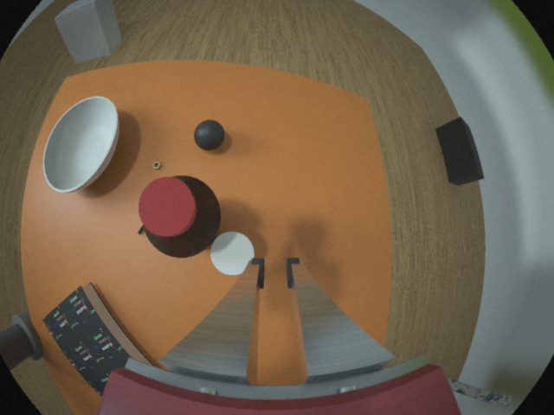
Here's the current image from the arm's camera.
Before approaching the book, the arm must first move 21.3 cm left and 12.5 cm down.
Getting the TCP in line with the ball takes 7.5 cm left and 5.4 cm up.
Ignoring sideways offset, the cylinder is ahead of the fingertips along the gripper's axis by 6.1 cm.
